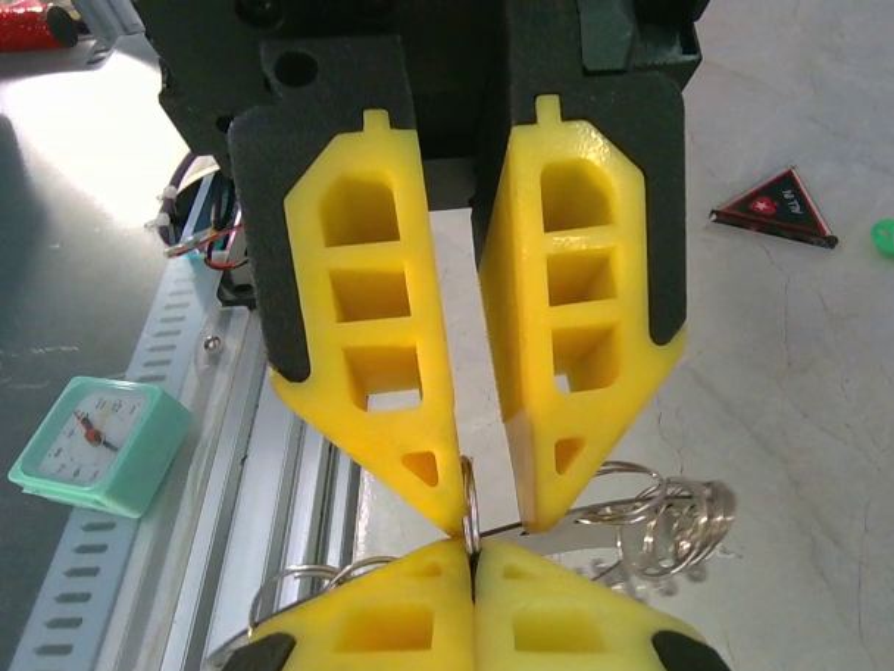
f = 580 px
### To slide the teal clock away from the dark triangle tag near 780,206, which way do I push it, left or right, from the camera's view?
left

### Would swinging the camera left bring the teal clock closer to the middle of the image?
yes

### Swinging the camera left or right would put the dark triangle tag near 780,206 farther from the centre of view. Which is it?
left

